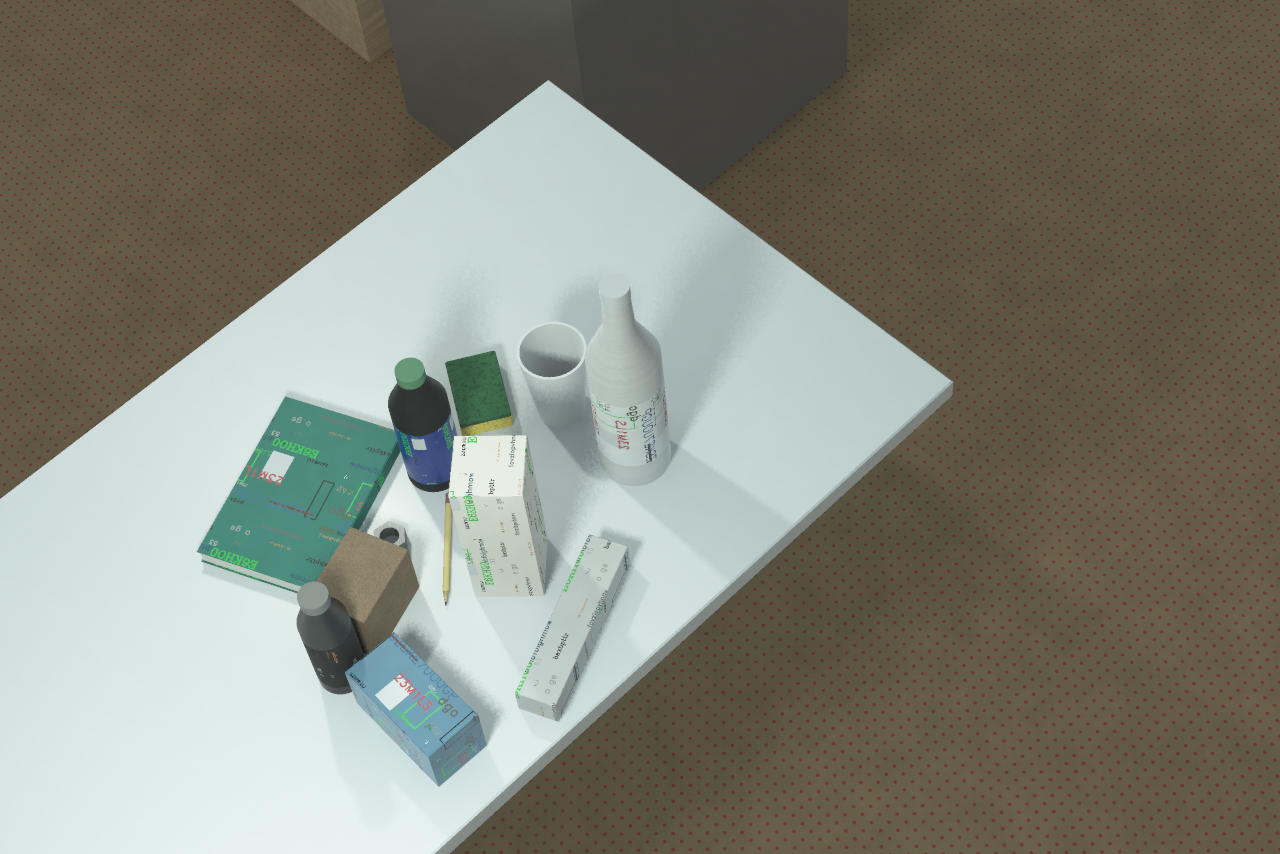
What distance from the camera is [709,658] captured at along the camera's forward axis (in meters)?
3.088

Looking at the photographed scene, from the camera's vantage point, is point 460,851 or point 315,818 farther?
point 460,851

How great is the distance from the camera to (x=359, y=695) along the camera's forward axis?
83.82 inches

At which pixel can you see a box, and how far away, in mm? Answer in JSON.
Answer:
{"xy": [416, 709], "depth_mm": 2084}

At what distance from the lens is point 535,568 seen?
2.173 m

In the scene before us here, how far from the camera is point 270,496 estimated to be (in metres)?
2.284

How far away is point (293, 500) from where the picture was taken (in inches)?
89.75

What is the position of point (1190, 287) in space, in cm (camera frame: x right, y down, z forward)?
(85.6, -21.7, 338.4)

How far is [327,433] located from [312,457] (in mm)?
33

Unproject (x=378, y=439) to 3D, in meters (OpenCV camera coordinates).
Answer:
(-0.278, 0.013, 2.314)

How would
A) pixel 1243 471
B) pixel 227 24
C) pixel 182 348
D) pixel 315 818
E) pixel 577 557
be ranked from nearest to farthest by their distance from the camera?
pixel 315 818, pixel 577 557, pixel 1243 471, pixel 182 348, pixel 227 24

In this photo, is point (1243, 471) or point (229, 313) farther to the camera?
point (229, 313)

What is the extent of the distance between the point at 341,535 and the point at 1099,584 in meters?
1.298

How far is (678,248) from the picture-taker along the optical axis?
2.454 m

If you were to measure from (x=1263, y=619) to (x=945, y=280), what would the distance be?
73.3cm

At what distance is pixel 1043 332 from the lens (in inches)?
132.13

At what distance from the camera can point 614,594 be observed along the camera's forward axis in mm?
2210

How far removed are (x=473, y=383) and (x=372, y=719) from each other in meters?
0.392
